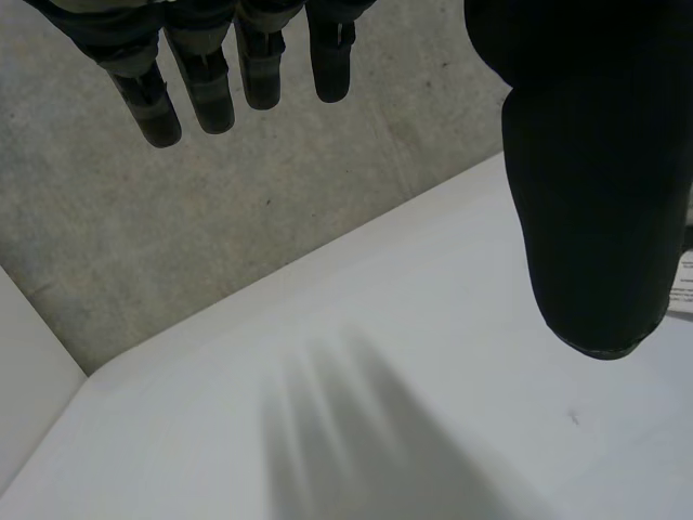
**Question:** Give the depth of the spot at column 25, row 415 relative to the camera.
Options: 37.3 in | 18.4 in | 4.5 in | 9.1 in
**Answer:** 18.4 in

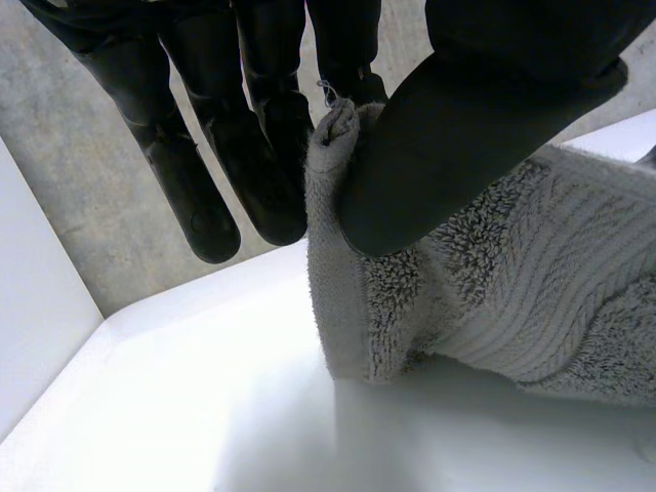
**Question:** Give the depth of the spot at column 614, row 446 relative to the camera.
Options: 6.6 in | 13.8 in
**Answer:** 6.6 in

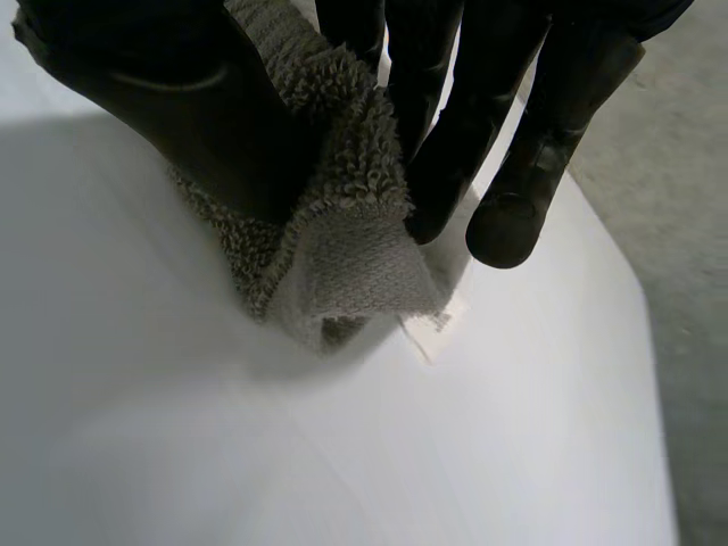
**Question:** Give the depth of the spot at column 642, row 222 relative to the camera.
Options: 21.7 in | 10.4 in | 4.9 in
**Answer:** 21.7 in

